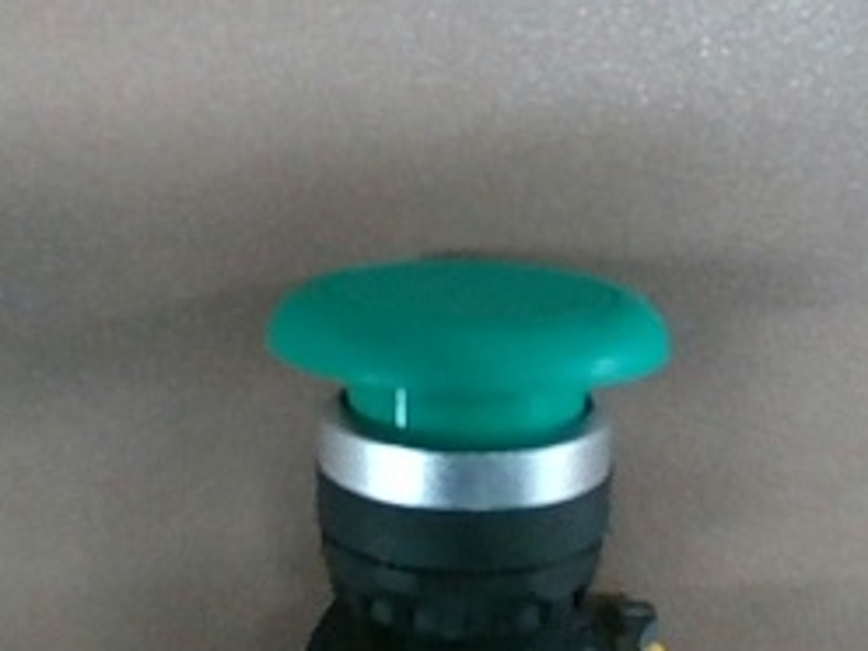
Next: overall length of the green-capped button at pixel x=460, y=355. Answer: 3.8 cm
Estimate the distance from the camera to the green-capped button at pixel x=460, y=355. Answer: 13.0 cm
